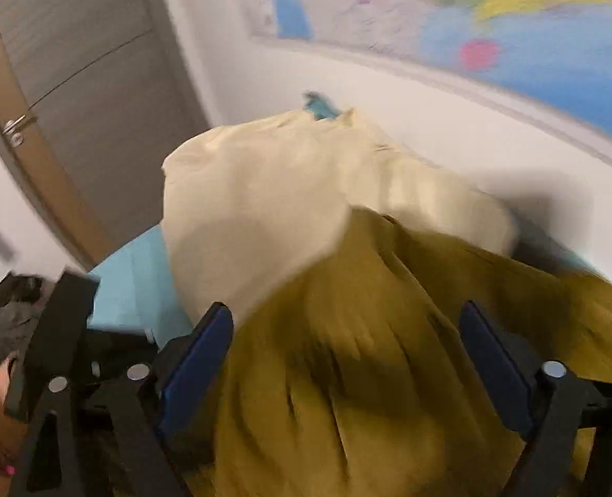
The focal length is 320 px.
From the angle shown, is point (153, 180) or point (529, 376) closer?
point (529, 376)

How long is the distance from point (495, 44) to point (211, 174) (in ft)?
0.962

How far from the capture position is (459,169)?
27.6 centimetres

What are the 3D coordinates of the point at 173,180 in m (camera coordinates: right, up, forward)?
(-0.157, 0.076, 0.347)

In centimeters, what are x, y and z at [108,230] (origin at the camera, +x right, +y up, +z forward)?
(-101.6, 6.7, 140.8)

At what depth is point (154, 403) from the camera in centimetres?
6.9

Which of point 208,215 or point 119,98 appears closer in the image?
point 208,215

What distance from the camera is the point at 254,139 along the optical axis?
0.353 metres

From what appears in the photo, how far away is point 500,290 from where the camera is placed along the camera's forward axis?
0.193 m

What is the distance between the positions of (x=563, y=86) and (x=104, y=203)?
1.634 metres

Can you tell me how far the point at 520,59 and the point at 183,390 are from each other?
25.2cm

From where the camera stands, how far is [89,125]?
1050 millimetres

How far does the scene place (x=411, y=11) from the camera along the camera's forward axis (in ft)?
0.677

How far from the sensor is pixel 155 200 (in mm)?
1434

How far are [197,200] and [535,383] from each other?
30.9 centimetres

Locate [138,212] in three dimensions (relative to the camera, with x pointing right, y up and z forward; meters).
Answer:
(-0.838, 0.160, 1.428)

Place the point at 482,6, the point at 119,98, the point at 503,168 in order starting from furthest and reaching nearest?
1. the point at 119,98
2. the point at 503,168
3. the point at 482,6

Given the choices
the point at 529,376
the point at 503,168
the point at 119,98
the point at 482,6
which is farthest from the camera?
the point at 119,98

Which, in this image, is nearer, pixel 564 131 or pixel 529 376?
pixel 529 376

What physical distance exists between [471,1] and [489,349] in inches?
8.91

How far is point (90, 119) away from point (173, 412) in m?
1.418

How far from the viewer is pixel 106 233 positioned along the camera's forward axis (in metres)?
1.415

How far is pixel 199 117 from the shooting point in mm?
1268
